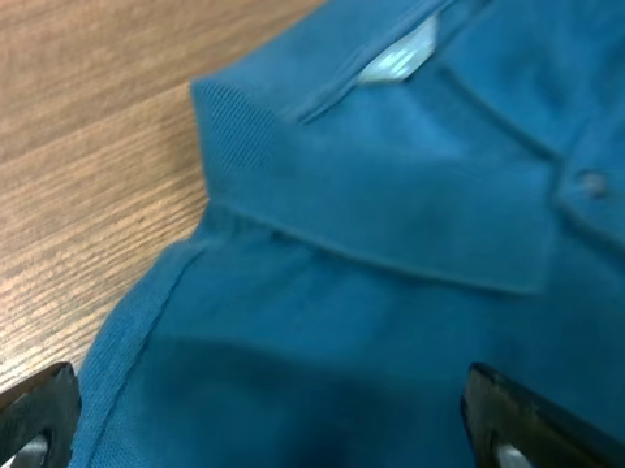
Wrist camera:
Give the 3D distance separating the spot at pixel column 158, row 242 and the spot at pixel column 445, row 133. approximately 11.9 cm
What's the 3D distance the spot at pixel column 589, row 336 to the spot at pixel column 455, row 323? approximately 4.5 cm
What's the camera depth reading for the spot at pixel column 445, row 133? approximately 17.2 cm
